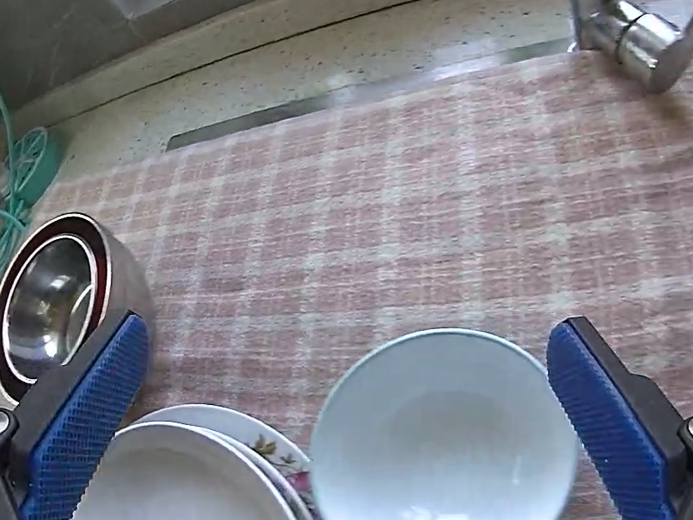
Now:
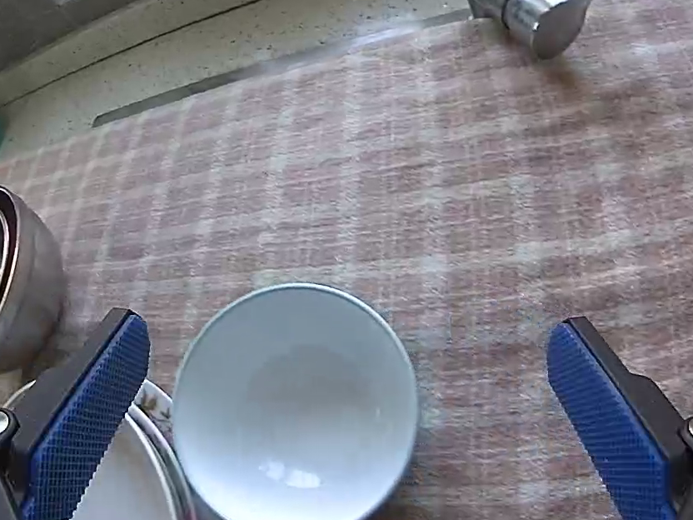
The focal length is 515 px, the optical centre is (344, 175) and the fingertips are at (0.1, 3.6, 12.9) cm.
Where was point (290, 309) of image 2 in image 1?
[434, 354]
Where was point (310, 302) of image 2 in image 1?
[456, 347]
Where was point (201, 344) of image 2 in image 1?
[342, 392]
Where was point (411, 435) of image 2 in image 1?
[569, 476]
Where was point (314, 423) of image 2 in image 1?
[460, 467]
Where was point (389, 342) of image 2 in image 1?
[540, 383]
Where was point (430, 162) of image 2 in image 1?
[551, 198]
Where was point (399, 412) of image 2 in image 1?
[553, 452]
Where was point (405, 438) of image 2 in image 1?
[562, 479]
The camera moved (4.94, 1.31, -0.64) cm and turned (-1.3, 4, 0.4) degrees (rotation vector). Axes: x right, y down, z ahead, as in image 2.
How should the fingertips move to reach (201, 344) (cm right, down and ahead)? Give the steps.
Match in image 1: (342, 392)
Lens distortion: too large to triangulate
Estimated depth: about 21.8 cm
Right of the camera: about -6.5 cm
Down from the camera: about 7.7 cm
From the fingertips = (right, down, depth) - fingertips = (-6.5, 7.7, 21.8) - (0.1, 3.6, 12.9) = (-6.6, 4.1, 8.9) cm
Would closing now pinch that exact spot? no
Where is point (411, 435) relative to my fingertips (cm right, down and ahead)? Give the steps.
Match in image 1: (569, 476)
Lens distortion: too large to triangulate
Estimated depth: about 16.7 cm
Right of the camera: about 2.4 cm
Down from the camera: about 9.4 cm
From the fingertips = (right, down, depth) - fingertips = (2.4, 9.4, 16.7) - (0.1, 3.6, 12.9) = (2.3, 5.8, 3.8) cm
Would closing now pinch that exact spot? no
